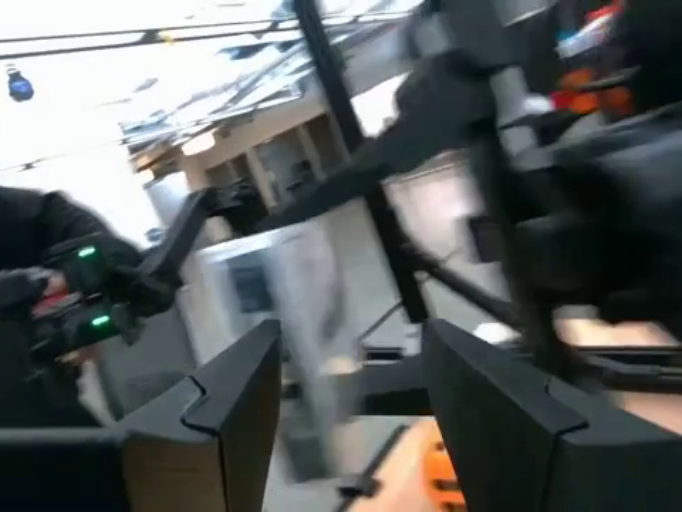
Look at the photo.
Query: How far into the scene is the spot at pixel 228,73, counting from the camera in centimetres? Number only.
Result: 383.8
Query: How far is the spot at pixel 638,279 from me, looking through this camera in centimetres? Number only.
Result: 14.7
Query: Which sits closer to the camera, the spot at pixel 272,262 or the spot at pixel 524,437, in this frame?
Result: spot at pixel 524,437
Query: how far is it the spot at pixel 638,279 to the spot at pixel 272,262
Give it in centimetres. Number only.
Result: 11.4
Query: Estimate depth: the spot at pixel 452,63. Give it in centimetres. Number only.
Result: 14.9
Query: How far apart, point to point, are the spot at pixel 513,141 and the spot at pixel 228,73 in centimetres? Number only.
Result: 411.0
